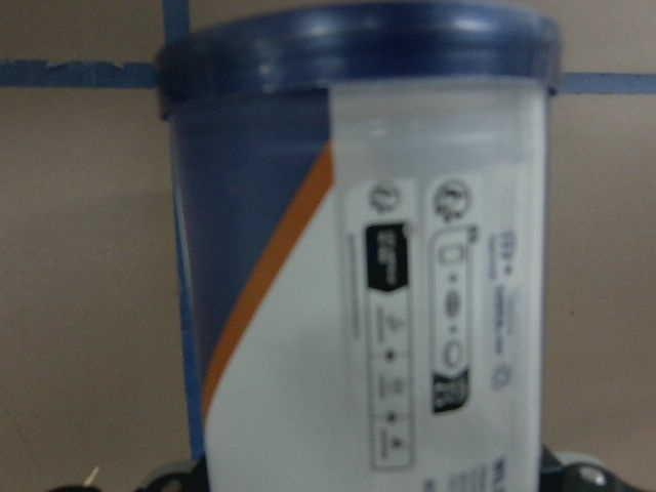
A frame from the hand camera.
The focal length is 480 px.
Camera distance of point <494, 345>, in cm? Roughly 9.0 cm
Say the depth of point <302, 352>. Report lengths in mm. Roughly 77 mm
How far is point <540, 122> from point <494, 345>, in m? Roughly 0.053 m
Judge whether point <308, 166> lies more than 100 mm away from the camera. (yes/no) No
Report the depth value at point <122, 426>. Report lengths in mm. Roughly 179 mm
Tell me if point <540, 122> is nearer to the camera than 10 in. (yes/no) Yes
